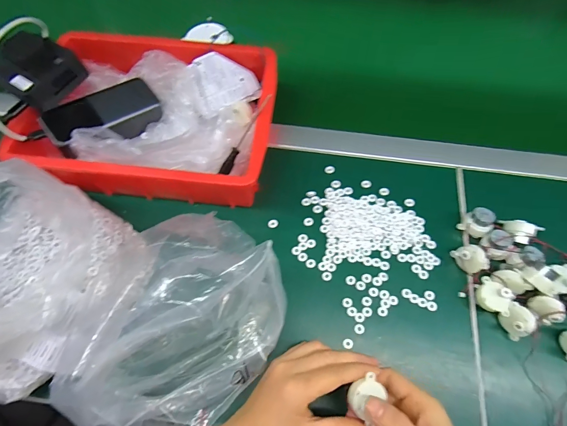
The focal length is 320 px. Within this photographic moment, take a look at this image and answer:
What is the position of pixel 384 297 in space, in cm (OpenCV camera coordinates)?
(11.9, 10.0, 37.9)

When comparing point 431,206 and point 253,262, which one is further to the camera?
point 431,206

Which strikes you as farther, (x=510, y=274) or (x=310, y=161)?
(x=310, y=161)

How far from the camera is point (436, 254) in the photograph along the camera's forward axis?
15.78 inches

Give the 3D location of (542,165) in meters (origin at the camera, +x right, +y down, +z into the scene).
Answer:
(0.417, -0.076, 0.515)

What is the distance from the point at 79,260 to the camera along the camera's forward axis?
341 millimetres

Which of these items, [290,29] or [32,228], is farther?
[290,29]

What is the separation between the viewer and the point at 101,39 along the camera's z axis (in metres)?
0.443

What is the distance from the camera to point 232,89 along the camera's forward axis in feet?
1.434

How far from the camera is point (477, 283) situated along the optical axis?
0.385 m

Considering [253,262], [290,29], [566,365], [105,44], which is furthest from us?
[290,29]

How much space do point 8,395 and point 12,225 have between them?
0.565 feet

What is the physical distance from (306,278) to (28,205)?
333mm

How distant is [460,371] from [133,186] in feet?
1.444

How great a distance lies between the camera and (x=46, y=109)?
0.363 meters

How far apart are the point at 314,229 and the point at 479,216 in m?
0.203

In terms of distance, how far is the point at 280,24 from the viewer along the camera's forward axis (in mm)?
914

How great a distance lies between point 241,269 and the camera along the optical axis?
282mm

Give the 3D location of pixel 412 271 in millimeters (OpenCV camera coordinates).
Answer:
(159, 72, 394)

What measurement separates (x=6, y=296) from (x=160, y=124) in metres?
0.252

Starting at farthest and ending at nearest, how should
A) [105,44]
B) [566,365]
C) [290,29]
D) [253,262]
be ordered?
[290,29] > [105,44] > [566,365] > [253,262]

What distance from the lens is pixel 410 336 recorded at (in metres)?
0.367

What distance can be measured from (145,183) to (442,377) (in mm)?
415
